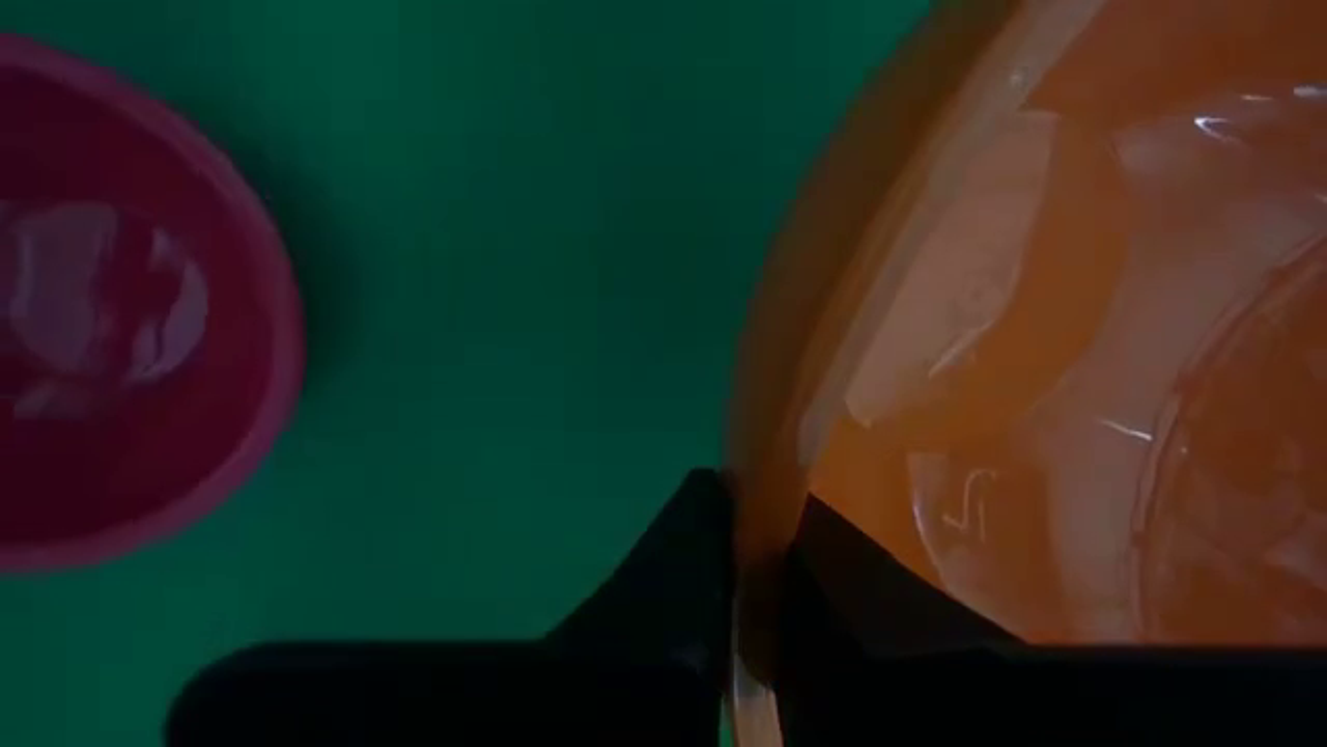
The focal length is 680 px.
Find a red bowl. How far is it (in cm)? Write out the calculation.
Pixel: (150, 299)
Edge pixels: (151, 100), (151, 538)
Apparent size = 538 - 100 = 438 px
Physical size: about 11.1 cm
Distance from the camera = focal length * physical size / apparent size = 680 * 11.1 / 438 = 17.2 cm
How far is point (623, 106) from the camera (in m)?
0.23
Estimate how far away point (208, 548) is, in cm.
21.9
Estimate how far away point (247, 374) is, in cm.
18.3
